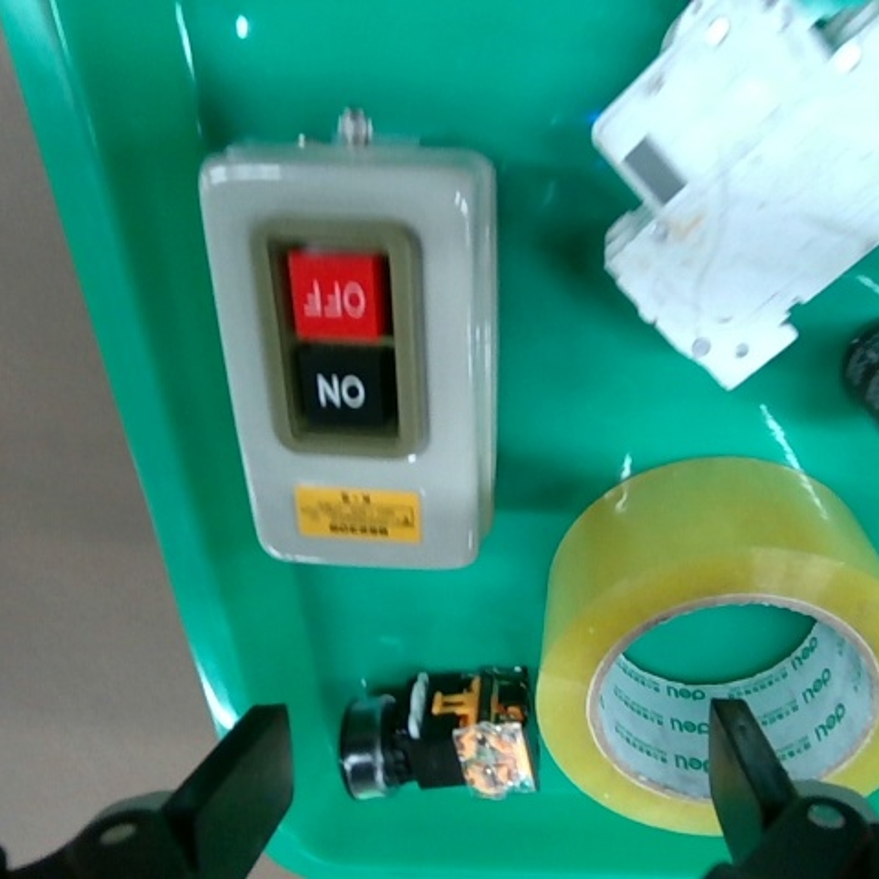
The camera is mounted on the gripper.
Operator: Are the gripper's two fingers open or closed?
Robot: Open, spread wide apart
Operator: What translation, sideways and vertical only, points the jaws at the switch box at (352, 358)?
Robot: Jog 0.032 m to the left and 0.082 m up.
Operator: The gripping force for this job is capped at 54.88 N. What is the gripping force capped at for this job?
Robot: 54.88 N
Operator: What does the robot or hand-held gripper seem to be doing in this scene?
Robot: It seems to be reaching over a tray to pick up one of the items.
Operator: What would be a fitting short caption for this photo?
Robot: Gripper over electrical parts and tape on a green tray
